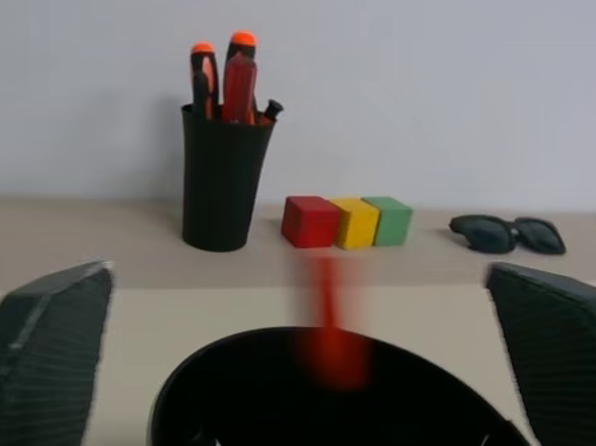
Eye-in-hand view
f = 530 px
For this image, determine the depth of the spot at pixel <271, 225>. 561 mm
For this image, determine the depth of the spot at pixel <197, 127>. 432 mm
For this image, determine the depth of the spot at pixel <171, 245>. 462 mm
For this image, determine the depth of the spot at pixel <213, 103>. 435 mm
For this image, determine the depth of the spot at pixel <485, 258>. 570 mm
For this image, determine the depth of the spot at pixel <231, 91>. 422 mm
